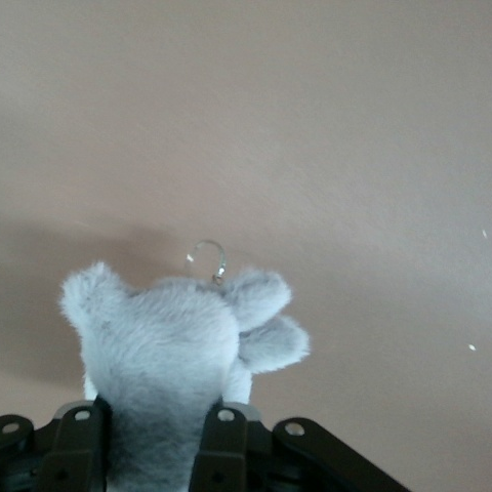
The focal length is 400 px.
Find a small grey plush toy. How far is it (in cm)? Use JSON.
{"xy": [175, 345], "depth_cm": 12.2}
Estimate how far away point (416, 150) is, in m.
0.248
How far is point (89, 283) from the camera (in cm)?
14.2
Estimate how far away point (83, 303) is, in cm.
13.6
